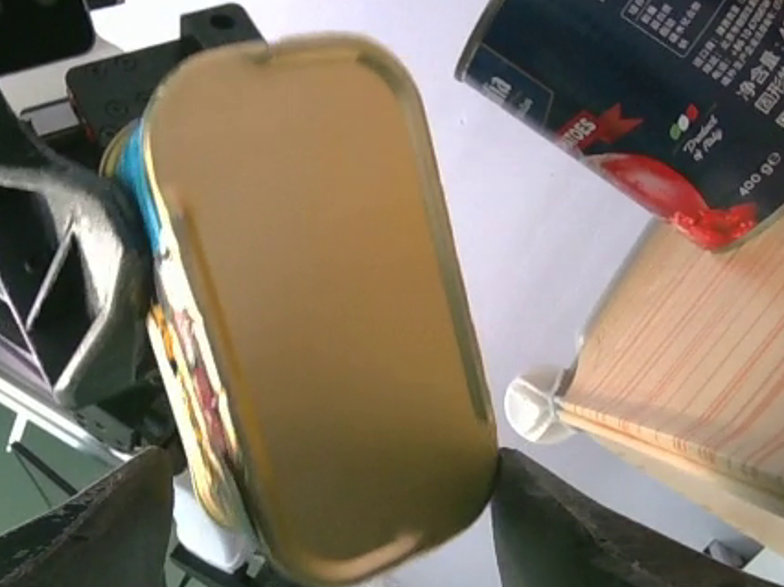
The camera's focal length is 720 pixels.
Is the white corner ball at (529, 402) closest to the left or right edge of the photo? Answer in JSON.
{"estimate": "right"}

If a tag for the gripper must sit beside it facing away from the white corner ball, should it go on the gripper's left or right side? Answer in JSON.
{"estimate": "left"}

